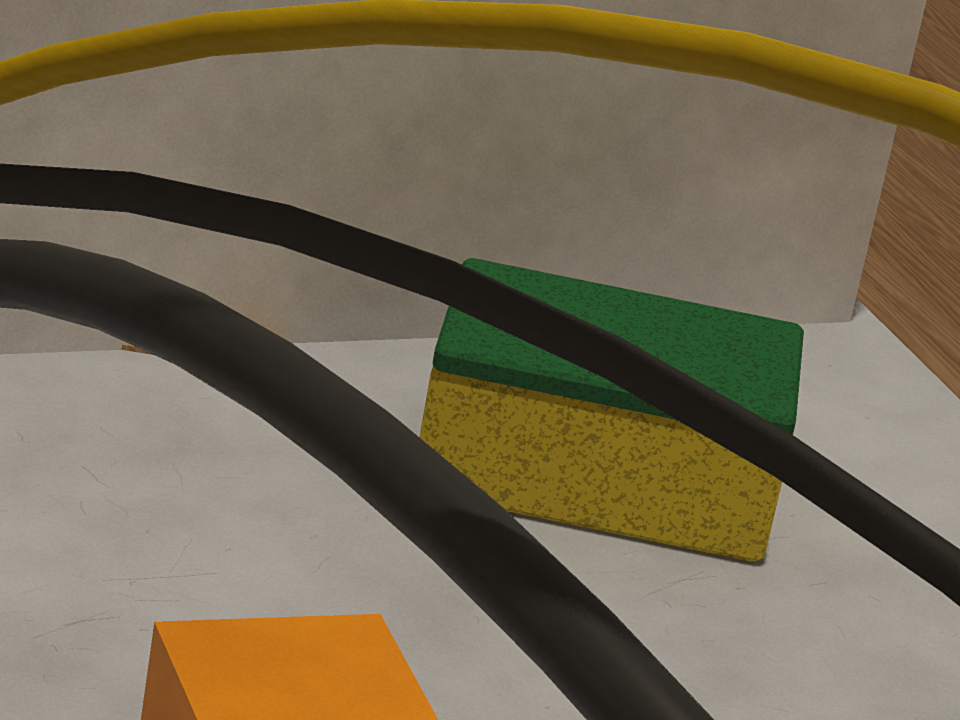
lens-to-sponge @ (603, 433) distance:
0.803 m.
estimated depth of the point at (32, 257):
0.573 m.
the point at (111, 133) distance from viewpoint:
0.830 m.
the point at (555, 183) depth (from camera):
0.889 m.
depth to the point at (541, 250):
0.898 m.
